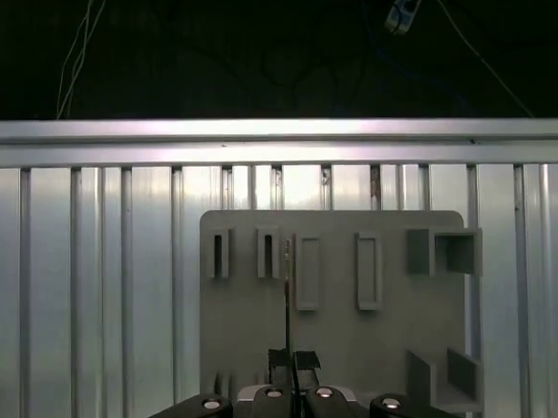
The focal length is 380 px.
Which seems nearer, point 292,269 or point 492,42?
point 292,269

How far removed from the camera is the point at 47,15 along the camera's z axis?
114.4 centimetres

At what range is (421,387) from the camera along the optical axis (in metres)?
0.270

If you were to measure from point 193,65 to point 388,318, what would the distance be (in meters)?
1.055

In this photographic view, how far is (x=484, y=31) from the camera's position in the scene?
121.0 cm

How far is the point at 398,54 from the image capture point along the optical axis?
1183 mm

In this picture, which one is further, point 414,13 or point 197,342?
point 414,13

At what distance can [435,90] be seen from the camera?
1183 mm

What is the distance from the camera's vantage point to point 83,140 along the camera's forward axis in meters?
0.297

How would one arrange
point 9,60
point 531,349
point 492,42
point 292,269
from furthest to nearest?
point 492,42, point 9,60, point 531,349, point 292,269

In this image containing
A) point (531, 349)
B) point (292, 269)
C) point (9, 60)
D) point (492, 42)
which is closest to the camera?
point (292, 269)

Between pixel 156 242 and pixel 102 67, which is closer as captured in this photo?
pixel 156 242

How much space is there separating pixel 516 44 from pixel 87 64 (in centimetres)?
132.8

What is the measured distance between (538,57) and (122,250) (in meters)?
1.407

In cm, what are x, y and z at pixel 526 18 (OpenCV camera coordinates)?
(77.9, -59.9, 122.4)

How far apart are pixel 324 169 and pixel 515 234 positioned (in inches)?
6.56

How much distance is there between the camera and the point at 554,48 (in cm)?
122.1

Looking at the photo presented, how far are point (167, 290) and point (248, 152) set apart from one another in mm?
127

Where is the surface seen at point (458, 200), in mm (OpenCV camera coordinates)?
(145, -6, 310)

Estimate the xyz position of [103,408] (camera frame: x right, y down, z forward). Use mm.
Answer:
(-137, 157, 284)

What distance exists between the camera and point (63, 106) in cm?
112.0

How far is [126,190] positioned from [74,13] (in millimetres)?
1145

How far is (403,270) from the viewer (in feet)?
0.972
